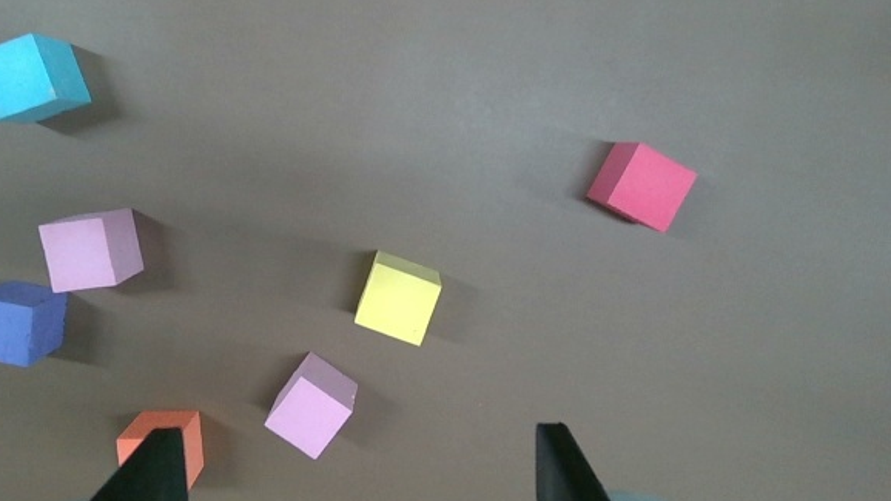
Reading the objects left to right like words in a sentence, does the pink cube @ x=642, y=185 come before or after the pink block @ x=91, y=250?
after
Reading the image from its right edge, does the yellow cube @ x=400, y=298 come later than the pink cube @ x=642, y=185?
yes
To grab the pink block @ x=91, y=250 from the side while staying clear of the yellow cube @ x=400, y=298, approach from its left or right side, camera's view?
left
